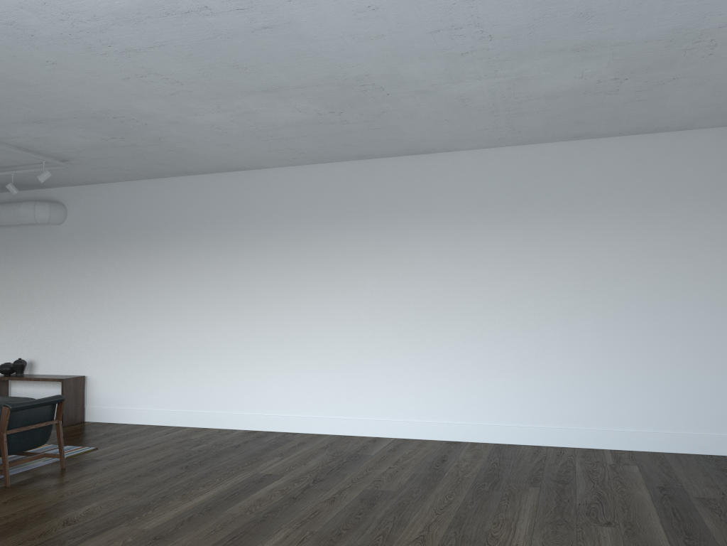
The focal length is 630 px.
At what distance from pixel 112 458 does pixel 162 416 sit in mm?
1763

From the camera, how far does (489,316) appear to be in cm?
689

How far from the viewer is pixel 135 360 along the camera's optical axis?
8.31 m

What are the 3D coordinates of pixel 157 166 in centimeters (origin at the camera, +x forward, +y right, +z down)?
(762, -249, -129)

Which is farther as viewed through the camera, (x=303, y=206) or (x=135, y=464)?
(x=303, y=206)

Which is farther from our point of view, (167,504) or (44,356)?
(44,356)

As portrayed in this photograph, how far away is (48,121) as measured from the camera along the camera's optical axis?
577 cm

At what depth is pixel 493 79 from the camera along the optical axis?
4.87 metres

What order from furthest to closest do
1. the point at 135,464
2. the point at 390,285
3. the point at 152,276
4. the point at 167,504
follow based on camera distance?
the point at 152,276
the point at 390,285
the point at 135,464
the point at 167,504

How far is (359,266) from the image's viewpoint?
7.39m

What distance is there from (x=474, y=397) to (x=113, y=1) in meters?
5.15

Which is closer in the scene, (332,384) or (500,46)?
(500,46)

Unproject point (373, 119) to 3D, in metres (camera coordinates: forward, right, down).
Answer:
(5.84, 0.09, -1.43)

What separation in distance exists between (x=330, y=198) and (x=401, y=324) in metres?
1.73

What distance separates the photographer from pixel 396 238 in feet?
23.8

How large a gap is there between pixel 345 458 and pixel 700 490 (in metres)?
3.09

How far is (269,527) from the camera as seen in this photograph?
4.28 metres

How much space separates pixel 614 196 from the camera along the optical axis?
6548 millimetres

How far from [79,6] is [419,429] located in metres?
5.26

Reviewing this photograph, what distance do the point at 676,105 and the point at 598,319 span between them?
2213 mm

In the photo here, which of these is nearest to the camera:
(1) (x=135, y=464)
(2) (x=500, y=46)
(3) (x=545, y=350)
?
(2) (x=500, y=46)

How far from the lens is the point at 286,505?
15.6 ft

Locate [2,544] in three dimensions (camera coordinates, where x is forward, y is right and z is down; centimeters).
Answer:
(404, -231, 174)
